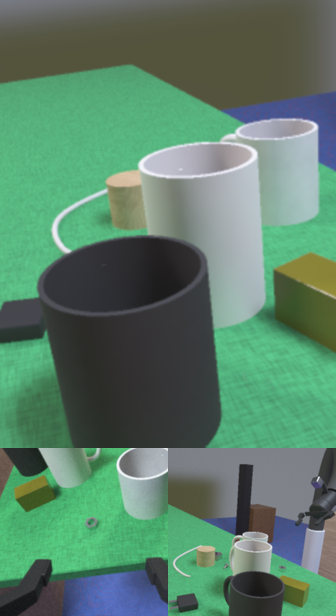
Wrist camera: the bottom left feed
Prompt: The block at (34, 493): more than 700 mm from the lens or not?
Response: No.

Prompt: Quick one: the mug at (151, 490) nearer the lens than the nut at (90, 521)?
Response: Yes.

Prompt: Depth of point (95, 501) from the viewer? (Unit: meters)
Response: Roughly 0.332 m.

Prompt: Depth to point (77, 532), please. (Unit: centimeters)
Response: Roughly 30.4 cm.

